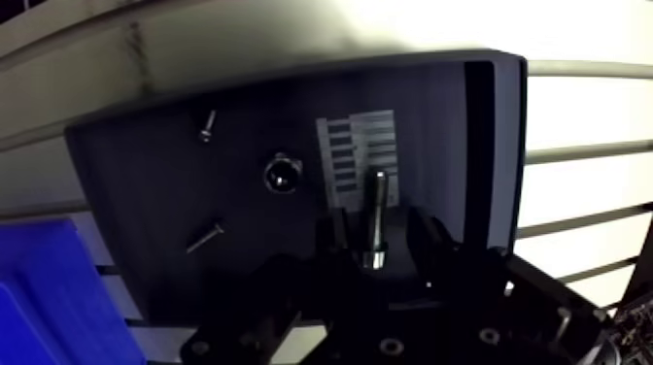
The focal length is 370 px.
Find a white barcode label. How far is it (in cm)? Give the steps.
Pixel: (357, 137)
Edge pixels: (322, 166), (396, 157)
Size in pixels = √((396 − 322)² + (166 − 157)²) = 75 px
Real size ≈ 3.5 cm
Depth = focal length × real size ÷ size in pixels = 370 × 3.5 ÷ 75 = 17.3 cm
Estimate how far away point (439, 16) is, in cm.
15.2
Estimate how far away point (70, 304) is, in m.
0.18
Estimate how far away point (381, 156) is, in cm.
17.5
